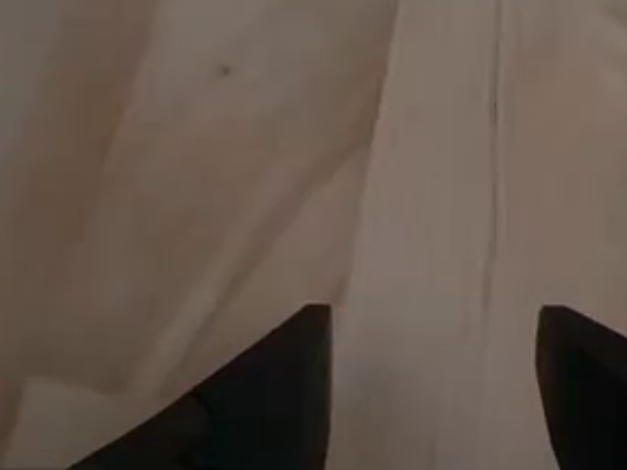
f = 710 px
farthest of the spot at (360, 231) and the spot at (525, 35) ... spot at (525, 35)
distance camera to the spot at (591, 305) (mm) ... 135
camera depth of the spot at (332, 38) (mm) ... 129
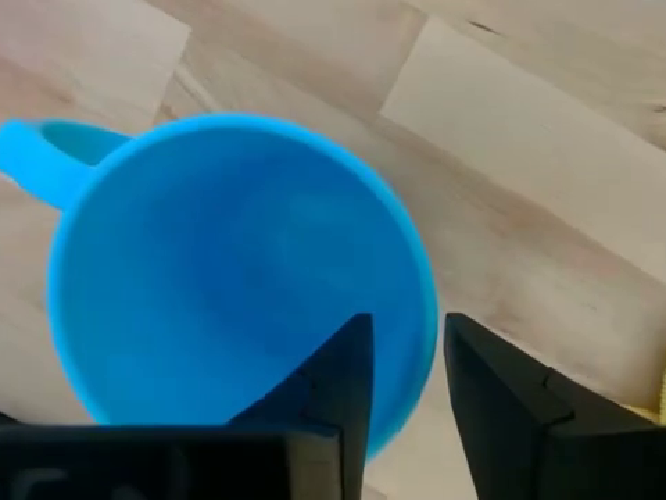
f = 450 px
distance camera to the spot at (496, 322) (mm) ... 183
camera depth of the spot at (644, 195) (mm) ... 166
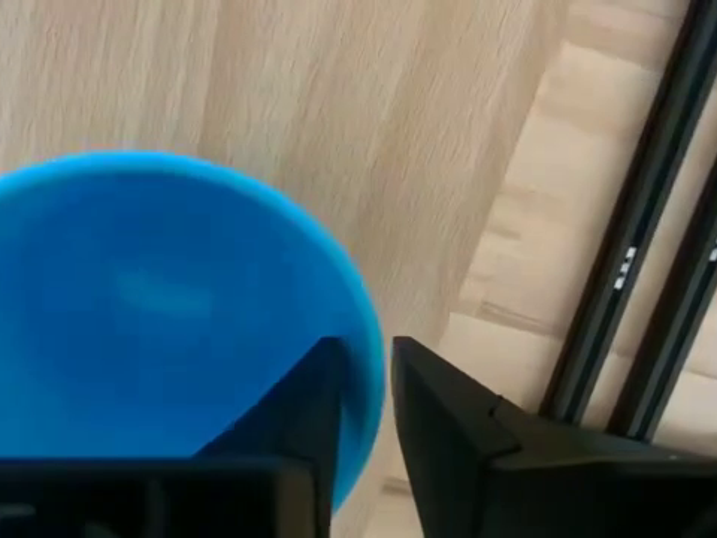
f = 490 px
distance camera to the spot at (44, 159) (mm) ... 157
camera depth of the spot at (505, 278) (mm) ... 343
